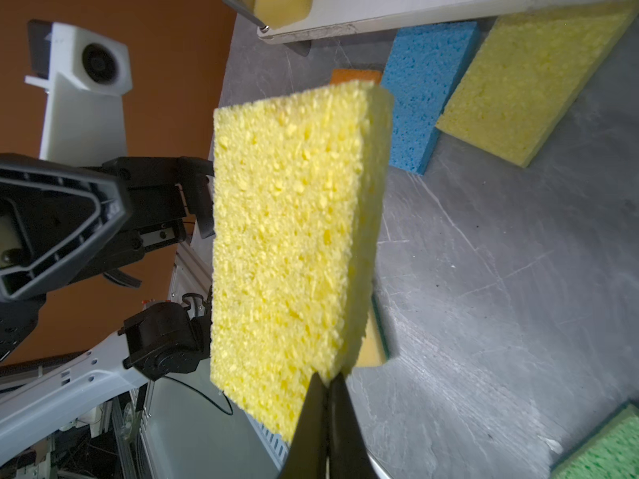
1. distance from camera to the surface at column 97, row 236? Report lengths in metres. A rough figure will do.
0.12 m from the camera.
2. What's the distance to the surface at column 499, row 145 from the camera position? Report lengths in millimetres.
Somewhere near 196 mm.
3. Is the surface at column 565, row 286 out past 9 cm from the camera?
yes
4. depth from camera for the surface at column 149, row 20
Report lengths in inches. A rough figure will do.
Close to 19 in.
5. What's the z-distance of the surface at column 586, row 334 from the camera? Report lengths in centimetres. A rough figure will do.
17 cm or so.
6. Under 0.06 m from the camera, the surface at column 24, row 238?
no
